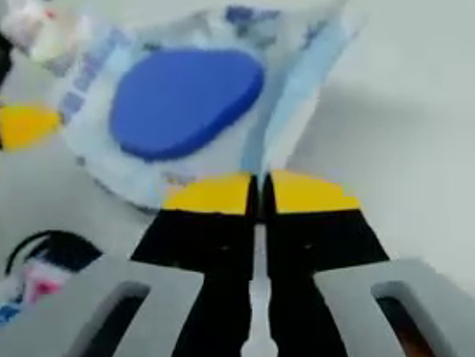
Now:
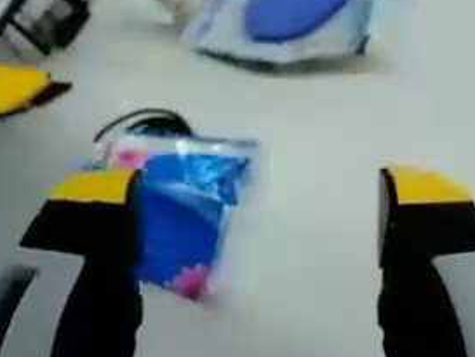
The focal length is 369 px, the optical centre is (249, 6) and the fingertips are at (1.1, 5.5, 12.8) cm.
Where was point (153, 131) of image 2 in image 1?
[58, 258]
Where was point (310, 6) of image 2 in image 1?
[203, 102]
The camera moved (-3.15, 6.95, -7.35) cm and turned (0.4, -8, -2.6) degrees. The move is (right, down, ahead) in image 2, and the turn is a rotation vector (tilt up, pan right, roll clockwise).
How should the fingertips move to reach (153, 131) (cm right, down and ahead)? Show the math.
In image 1: (58, 258)
Lens distortion: too large to triangulate
Estimated depth ≈ 27.5 cm
Right of the camera ≈ -7.6 cm
Down from the camera ≈ 9.9 cm
From the fingertips = (right, down, depth) − fingertips = (-7.6, 9.9, 27.5) − (1.1, 5.5, 12.8) = (-8.7, 4.4, 14.7) cm
Between the fingers? no
